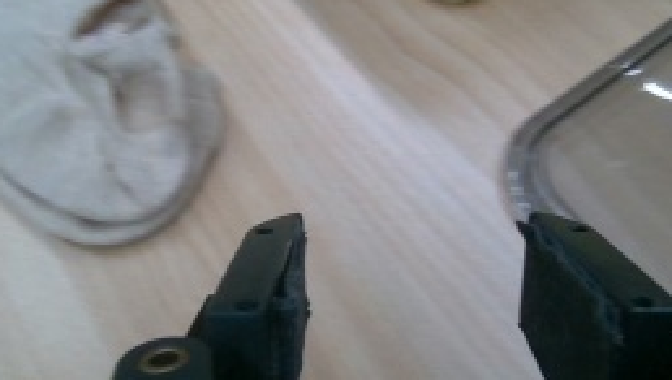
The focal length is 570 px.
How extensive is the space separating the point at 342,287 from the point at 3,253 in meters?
0.113

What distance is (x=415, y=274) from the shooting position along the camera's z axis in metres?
0.182

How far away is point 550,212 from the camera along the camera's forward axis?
7.47 inches

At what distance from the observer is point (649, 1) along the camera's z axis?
0.229 metres

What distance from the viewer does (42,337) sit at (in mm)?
179

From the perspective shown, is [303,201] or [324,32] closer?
[303,201]

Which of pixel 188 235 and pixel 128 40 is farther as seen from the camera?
pixel 128 40

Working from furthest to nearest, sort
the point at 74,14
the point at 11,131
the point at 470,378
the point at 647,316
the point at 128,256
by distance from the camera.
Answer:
1. the point at 74,14
2. the point at 11,131
3. the point at 128,256
4. the point at 470,378
5. the point at 647,316

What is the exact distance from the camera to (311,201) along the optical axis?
0.196m

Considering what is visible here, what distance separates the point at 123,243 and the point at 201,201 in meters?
0.029

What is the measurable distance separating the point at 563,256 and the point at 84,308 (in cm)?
15.4

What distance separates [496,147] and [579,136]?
0.031 metres

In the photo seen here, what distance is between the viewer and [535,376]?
0.167m

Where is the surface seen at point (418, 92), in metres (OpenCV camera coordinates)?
(0.031, -0.037, 0.214)

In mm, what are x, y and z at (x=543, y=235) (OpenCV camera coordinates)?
(34, 7, 91)

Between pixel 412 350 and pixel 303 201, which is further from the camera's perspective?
pixel 303 201

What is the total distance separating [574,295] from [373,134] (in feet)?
0.444

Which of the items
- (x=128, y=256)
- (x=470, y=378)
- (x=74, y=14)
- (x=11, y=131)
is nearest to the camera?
(x=470, y=378)

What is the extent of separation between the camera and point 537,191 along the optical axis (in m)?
0.193

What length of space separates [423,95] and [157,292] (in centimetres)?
11.7

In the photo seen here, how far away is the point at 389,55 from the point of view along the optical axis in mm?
222

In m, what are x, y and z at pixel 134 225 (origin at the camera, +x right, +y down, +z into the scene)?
(-0.068, 0.012, 0.195)

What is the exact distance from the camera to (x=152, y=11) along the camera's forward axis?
0.236 metres
